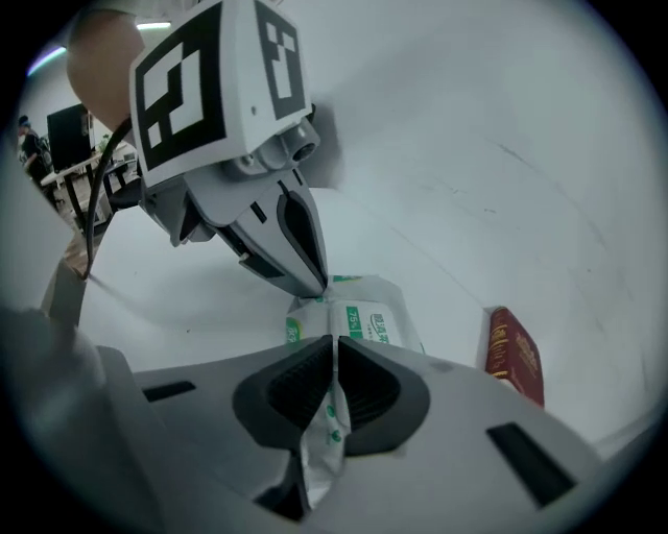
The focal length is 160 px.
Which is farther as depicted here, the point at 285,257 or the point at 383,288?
the point at 383,288

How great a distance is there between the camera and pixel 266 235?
8.9 cm

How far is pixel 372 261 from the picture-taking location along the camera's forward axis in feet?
0.960

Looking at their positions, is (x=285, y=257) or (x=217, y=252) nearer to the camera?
(x=285, y=257)

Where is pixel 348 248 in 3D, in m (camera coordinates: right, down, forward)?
(0.024, -0.027, 0.299)

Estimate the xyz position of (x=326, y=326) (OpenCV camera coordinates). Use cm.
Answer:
(-0.8, 5.4, 12.8)

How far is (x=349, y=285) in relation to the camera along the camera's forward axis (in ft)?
0.529

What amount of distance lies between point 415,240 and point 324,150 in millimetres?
456

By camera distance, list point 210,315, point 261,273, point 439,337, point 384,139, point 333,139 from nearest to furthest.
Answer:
point 261,273 → point 210,315 → point 439,337 → point 384,139 → point 333,139

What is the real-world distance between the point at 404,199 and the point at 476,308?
0.322 metres

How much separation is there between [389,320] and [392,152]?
421 millimetres

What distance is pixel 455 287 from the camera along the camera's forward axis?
320mm

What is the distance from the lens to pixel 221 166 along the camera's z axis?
0.201ft

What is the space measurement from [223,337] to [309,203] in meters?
0.173

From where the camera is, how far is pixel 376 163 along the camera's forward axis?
0.397m

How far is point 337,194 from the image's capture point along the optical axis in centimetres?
49.9

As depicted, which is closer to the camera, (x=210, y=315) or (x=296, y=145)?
(x=296, y=145)

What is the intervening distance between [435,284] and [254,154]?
36.1cm

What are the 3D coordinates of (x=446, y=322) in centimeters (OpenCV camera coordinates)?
(19.0, 10.3, 22.9)

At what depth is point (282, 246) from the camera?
3.98 inches

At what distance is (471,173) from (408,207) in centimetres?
16.9

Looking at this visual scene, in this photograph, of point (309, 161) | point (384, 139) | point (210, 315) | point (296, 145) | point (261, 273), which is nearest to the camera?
point (296, 145)

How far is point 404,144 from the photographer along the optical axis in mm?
325
